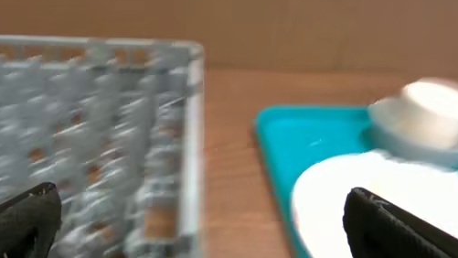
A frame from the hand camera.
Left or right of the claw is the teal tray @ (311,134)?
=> right
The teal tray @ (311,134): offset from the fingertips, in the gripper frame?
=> right: 6.1 inches, down: 6.5 inches, forward: 11.3 inches
